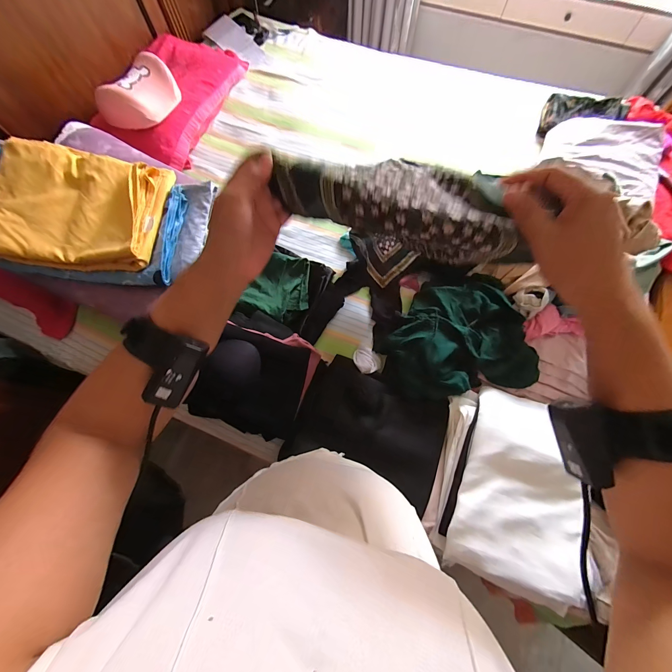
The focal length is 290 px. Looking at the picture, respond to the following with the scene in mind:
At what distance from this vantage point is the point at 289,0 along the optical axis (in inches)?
64.11

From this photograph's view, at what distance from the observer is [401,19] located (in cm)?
166.1

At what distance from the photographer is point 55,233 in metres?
0.755

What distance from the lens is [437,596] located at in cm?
24.5

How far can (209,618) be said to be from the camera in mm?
191

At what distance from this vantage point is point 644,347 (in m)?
0.222

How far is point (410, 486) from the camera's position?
672 millimetres

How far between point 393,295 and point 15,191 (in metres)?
1.006

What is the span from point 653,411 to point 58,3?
5.909 feet

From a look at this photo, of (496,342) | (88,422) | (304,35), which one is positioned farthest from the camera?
(304,35)

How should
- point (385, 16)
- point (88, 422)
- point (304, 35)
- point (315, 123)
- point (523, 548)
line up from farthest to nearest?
point (385, 16) > point (304, 35) > point (315, 123) > point (523, 548) > point (88, 422)

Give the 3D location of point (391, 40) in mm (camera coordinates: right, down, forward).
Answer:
(332, -1767, 1757)

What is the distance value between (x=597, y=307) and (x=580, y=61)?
2351 millimetres

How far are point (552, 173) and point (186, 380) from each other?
1.225 feet

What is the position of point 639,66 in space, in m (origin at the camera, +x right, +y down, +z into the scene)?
(1.562, -1.388, 1.512)

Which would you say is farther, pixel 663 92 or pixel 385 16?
pixel 385 16

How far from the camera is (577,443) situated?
243 mm

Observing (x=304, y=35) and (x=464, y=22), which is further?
(x=464, y=22)

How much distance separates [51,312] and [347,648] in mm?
1190

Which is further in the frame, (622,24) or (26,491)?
(622,24)

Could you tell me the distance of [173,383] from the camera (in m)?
0.271

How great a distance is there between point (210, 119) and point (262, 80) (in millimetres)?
333

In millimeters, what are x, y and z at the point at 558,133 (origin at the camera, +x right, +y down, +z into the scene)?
(783, -714, 1036)
